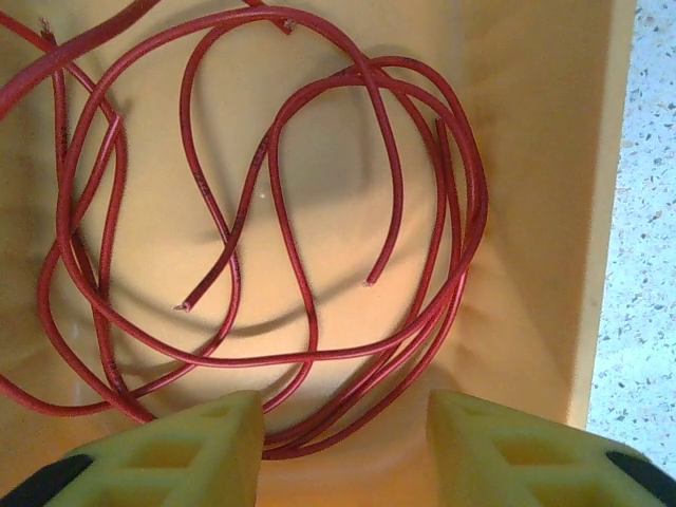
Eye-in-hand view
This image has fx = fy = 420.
Between the surface at (23, 484) and the surface at (579, 66), the distance is 13.4 cm.
The surface at (579, 66) sits 9.8 cm from the camera.
The distance from the camera to the surface at (174, 51) is 13.6 cm.
The camera sees the surface at (23, 484) at a depth of 5.8 cm.
As far as I can tell, the surface at (519, 48) is 12.0 cm from the camera.
